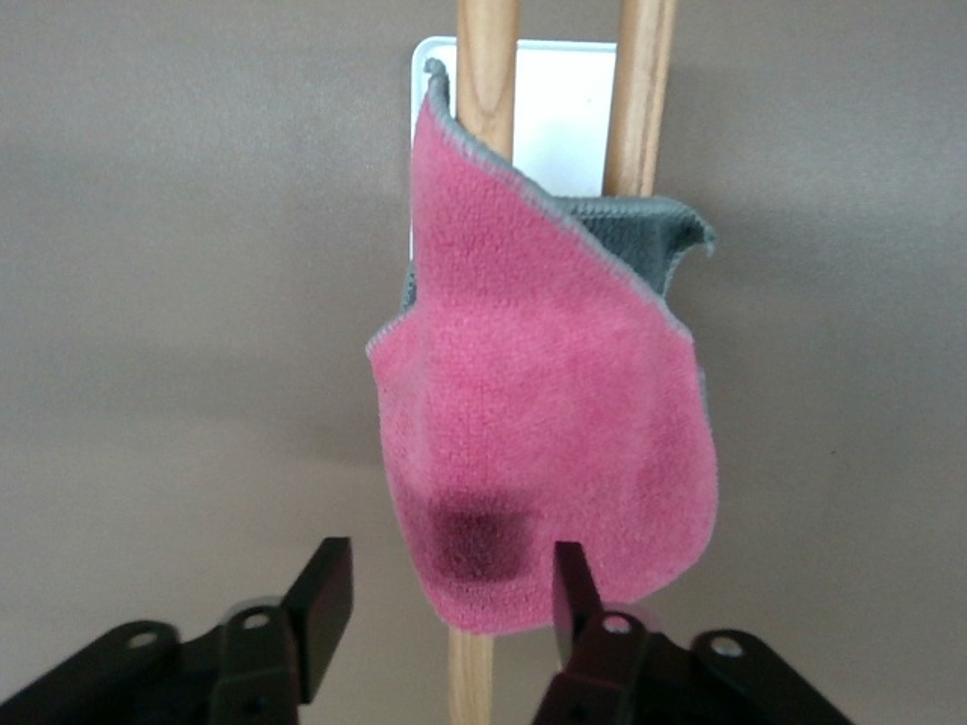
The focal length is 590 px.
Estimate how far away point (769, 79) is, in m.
0.252
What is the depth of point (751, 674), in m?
0.098
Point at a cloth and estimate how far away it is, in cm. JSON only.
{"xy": [544, 407], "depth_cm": 15.9}
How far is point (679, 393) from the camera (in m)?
0.185
